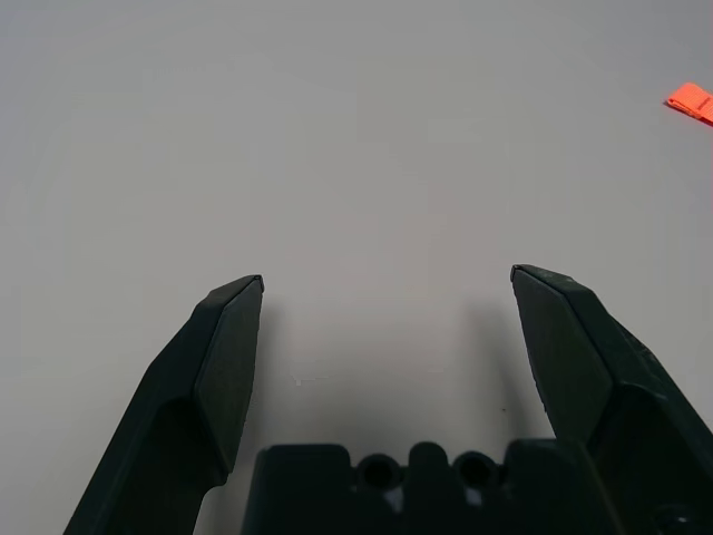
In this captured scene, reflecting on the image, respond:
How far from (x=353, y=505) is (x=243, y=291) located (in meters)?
0.06

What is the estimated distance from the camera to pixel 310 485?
0.200 feet

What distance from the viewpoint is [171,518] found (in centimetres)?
7.4

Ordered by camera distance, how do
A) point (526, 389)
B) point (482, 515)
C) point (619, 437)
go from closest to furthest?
point (482, 515) → point (619, 437) → point (526, 389)

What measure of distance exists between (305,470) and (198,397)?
0.03m

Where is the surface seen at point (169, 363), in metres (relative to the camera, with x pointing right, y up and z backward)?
(-0.035, -0.017, -0.081)

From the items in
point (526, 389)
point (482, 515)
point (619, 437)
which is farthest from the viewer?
point (526, 389)

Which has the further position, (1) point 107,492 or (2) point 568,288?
(2) point 568,288

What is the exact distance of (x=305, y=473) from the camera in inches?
2.47

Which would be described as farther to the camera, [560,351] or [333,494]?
[560,351]

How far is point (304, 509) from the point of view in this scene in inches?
2.28

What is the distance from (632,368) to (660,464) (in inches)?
0.60

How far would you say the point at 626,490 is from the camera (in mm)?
76

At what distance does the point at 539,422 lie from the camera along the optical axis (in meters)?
0.12

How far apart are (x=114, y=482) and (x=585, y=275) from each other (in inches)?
6.07

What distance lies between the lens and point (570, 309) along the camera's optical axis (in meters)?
0.09

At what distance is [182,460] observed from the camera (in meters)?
0.08

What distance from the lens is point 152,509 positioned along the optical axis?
68 mm

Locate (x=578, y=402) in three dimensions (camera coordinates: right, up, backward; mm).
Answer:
(43, -26, -86)

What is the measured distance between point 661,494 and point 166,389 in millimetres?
82

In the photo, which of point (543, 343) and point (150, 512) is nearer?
point (150, 512)

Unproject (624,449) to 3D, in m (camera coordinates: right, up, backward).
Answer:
(0.047, -0.032, -0.077)
